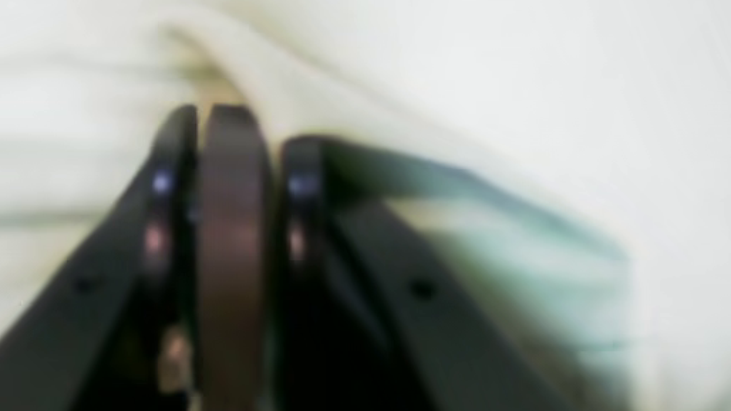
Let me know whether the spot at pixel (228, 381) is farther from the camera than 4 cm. Yes
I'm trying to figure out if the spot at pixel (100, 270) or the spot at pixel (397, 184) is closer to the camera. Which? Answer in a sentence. Of the spot at pixel (100, 270) and the spot at pixel (397, 184), the one in front from the camera's view is the spot at pixel (100, 270).
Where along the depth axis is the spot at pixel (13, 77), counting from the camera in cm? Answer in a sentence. The estimated depth of the spot at pixel (13, 77) from the camera is 14.4 cm.
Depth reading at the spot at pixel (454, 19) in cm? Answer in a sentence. Measured from the camera, the spot at pixel (454, 19) is 14.9 cm away.
